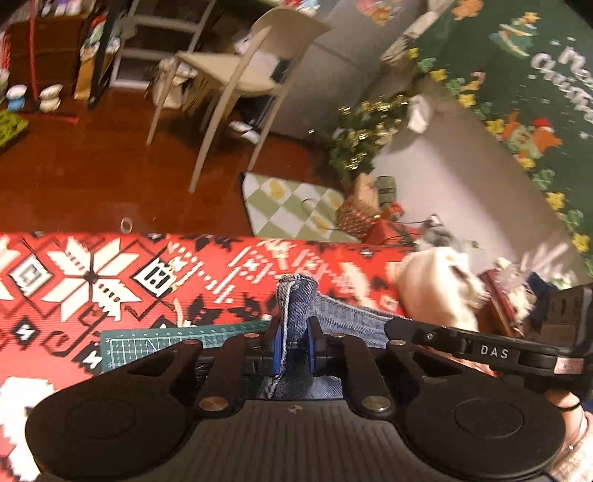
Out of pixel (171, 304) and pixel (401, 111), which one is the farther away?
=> Pixel (401, 111), by depth.
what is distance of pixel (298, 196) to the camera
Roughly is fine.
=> That's 129 cm.
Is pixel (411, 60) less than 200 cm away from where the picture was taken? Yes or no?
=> yes
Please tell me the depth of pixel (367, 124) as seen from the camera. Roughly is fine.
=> Looks like 135 cm.
